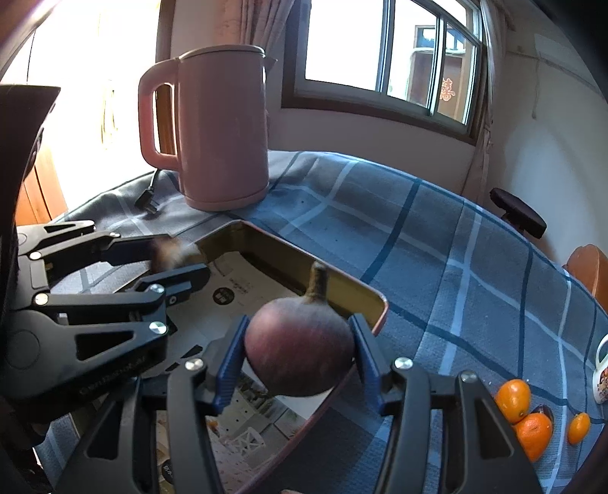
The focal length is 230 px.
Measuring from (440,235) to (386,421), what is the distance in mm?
231

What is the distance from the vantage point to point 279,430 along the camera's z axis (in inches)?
4.48

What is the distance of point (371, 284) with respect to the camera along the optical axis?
0.217 meters

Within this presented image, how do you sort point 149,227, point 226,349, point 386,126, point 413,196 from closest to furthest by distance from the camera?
point 226,349 → point 149,227 → point 413,196 → point 386,126

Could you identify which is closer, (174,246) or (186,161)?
(174,246)

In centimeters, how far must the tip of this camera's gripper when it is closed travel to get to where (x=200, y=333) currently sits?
8.4

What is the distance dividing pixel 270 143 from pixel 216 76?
853mm

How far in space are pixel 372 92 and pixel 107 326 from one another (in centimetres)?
147.0

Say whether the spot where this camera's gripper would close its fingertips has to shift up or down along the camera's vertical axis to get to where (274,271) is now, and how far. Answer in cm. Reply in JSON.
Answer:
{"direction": "up", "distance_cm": 2.6}

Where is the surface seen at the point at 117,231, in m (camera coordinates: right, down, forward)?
(-0.248, -0.040, 0.251)

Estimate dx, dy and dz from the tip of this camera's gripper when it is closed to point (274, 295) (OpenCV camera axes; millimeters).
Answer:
(-20, -6, 68)

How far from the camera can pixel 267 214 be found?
0.961ft

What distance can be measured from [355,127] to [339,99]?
185mm

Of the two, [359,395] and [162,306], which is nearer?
[162,306]

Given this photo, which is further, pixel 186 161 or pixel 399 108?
pixel 399 108

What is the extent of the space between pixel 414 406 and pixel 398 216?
0.267 m

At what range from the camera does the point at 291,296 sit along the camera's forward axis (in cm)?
19.8

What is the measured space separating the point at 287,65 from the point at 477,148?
189.4cm

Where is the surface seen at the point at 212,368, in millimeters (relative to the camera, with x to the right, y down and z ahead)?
(-29, 37, 70)

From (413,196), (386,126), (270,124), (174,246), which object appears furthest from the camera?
(386,126)

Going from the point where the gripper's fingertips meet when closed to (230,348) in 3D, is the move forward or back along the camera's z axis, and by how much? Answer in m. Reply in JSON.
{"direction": "back", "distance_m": 0.046}

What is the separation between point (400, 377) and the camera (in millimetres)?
65

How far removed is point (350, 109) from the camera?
99.8 centimetres

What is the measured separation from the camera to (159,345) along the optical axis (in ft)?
0.249

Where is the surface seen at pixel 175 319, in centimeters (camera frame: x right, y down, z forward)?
(-9.9, 4.8, 16.7)

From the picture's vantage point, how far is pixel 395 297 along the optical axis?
0.207 m

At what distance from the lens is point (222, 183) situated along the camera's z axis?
0.949 ft
